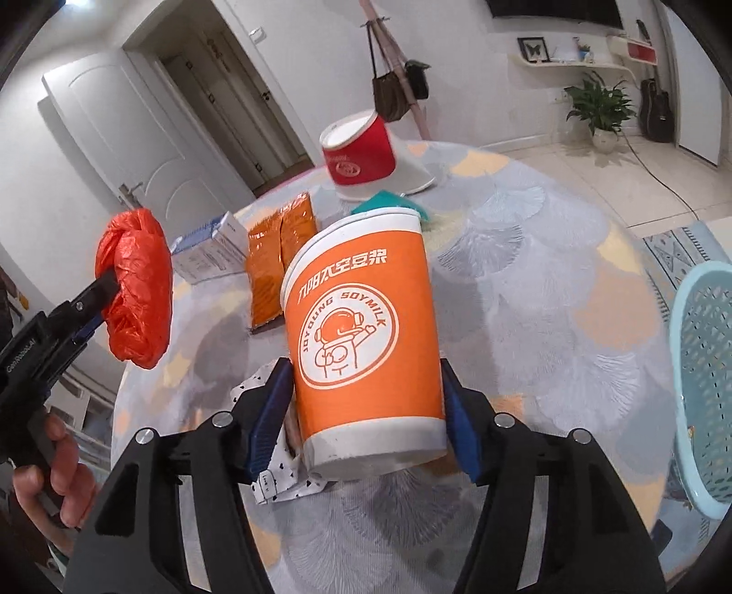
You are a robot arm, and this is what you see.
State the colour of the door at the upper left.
The door is white.
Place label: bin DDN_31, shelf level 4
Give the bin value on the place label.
DDN_31
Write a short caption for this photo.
A black gripper holds a paper cup above a round table in a home, with packets and another cup behind it.
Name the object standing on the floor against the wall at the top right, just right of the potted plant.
It is a dark guitar.
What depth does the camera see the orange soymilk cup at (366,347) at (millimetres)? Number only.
93
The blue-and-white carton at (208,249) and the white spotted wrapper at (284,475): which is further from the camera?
blue-and-white carton
